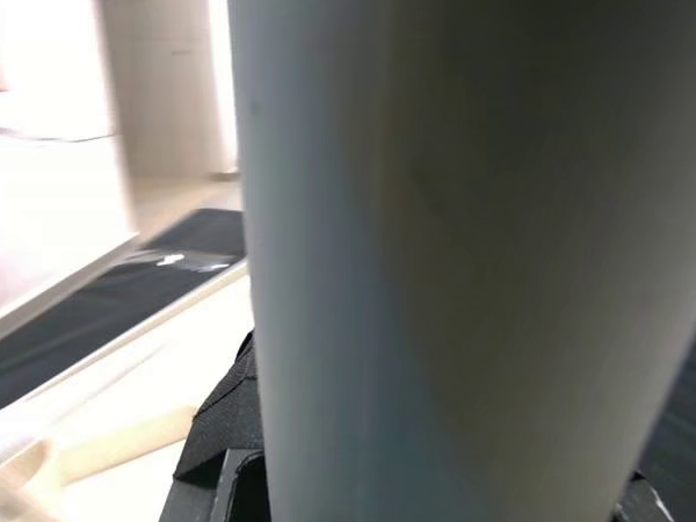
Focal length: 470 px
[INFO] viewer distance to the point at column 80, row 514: 290 millimetres
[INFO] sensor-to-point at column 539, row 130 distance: 40 millimetres
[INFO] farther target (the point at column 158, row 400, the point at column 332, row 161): the point at column 158, row 400
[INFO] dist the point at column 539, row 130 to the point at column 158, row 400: 397 millimetres
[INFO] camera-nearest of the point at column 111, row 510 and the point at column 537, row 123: the point at column 537, row 123
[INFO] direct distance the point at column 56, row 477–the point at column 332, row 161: 353 millimetres
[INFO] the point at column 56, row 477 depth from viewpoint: 301 millimetres
